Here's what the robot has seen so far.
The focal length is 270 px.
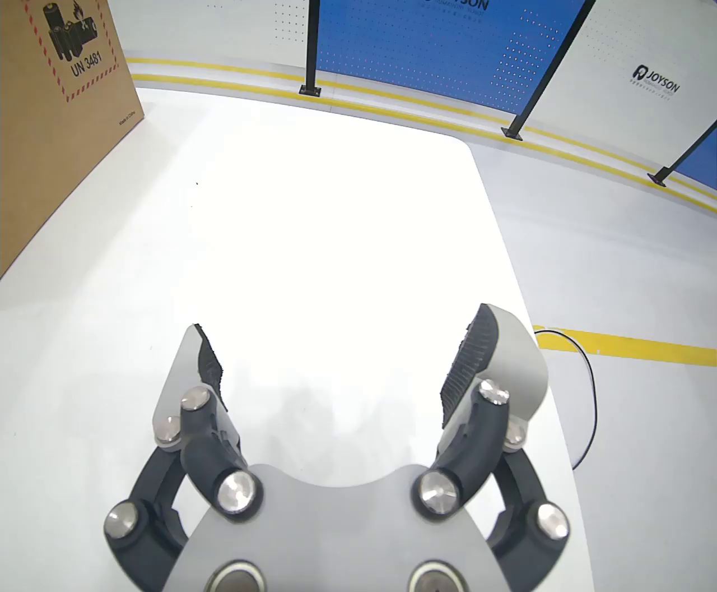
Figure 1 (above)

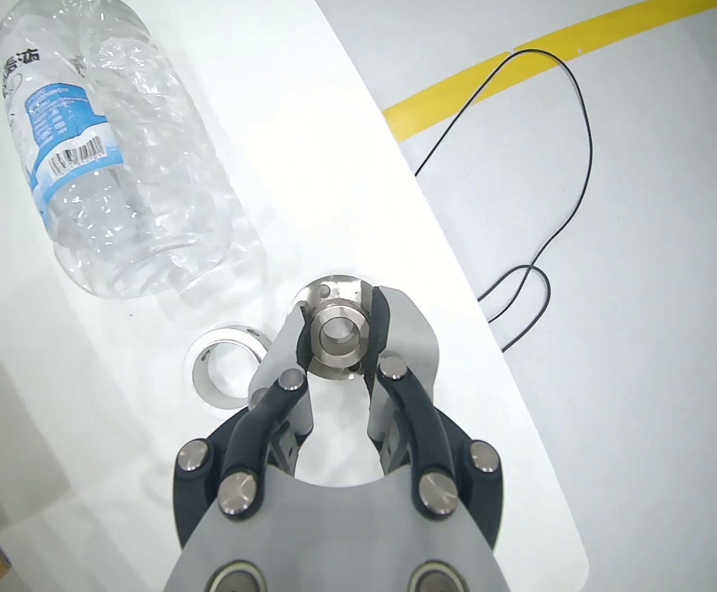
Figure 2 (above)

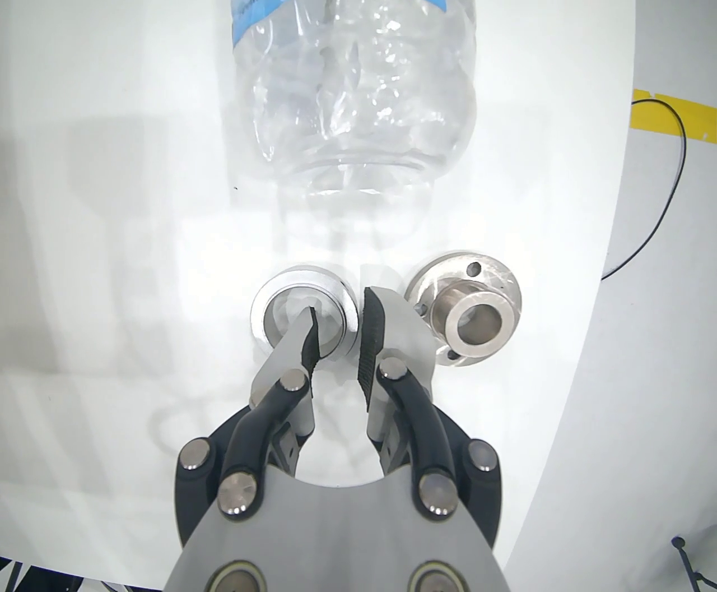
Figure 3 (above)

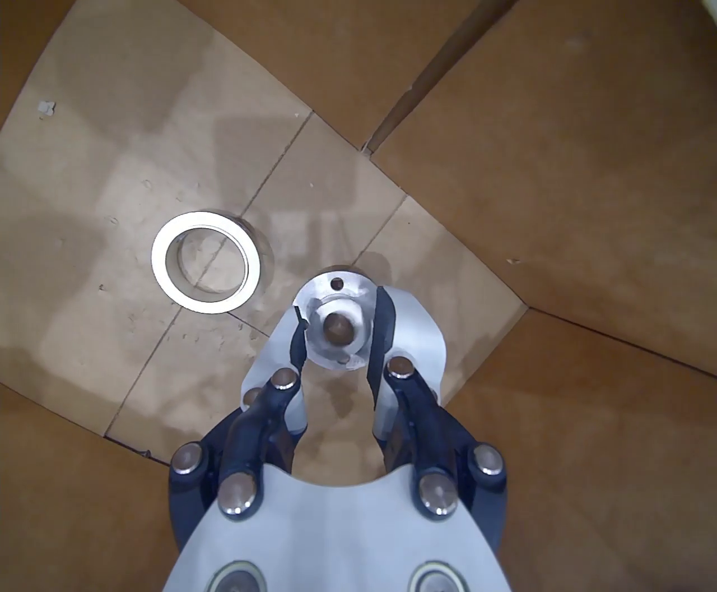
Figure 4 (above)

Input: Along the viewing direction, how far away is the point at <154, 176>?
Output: 13 cm or so.
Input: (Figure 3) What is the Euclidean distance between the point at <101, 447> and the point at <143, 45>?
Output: About 22 cm apart.
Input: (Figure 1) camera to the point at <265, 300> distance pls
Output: Approximately 23 cm.
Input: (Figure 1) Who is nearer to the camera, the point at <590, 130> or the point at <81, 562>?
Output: Looks like the point at <81, 562>.
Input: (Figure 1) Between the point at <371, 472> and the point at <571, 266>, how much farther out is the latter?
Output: That's about 103 cm.
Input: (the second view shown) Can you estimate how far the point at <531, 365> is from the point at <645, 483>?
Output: approx 50 cm
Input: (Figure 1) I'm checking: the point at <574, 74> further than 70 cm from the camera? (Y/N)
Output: Y.
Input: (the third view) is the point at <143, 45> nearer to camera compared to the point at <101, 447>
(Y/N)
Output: Y.
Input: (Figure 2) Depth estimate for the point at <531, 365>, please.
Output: Close to 70 cm.
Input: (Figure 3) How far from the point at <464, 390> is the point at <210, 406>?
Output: They're about 14 cm apart.
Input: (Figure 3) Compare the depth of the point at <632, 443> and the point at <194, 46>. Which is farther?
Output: The farther one is the point at <632, 443>.
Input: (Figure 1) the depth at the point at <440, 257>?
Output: That's 28 cm.
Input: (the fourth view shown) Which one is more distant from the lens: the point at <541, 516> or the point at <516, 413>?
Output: The point at <516, 413> lies farther out.
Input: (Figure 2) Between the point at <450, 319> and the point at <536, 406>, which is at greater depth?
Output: The point at <536, 406>.
